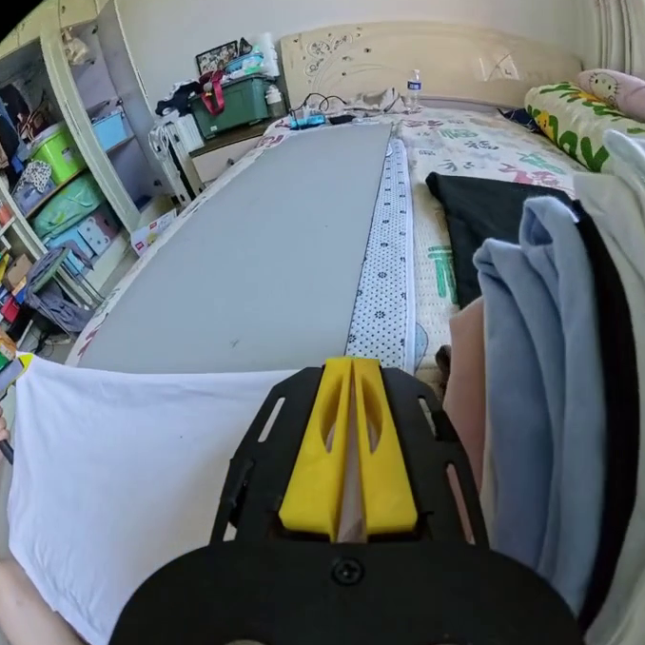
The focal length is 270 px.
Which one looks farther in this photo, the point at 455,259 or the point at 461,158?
the point at 461,158

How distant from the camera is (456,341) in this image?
0.793 feet

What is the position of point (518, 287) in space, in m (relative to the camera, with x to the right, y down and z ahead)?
(0.147, -0.032, 0.169)

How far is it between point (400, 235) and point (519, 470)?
50.9 centimetres

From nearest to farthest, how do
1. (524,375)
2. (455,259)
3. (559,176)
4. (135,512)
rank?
(524,375) → (135,512) → (455,259) → (559,176)

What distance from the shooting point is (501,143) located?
41.01 inches

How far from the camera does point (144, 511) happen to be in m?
0.28

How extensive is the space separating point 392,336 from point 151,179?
13.887 ft

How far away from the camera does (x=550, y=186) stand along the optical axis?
0.66 m

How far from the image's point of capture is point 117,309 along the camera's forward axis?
61.8 centimetres

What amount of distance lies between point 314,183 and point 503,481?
35.85 inches

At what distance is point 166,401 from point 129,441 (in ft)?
0.32

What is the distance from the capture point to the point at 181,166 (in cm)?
236.5

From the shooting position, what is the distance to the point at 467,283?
426 mm

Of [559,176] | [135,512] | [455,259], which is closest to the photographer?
[135,512]

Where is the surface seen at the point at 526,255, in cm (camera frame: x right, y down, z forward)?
(15.6, -5.9, 17.0)

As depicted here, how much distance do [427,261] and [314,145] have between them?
1.14 metres

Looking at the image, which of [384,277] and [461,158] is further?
[461,158]

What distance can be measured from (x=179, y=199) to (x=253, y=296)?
2.94 metres

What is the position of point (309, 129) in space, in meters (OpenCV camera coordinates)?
(-0.122, -1.359, 1.665)

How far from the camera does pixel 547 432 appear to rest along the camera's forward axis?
12.6cm

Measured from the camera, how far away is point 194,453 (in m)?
0.33

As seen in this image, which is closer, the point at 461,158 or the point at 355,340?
the point at 355,340
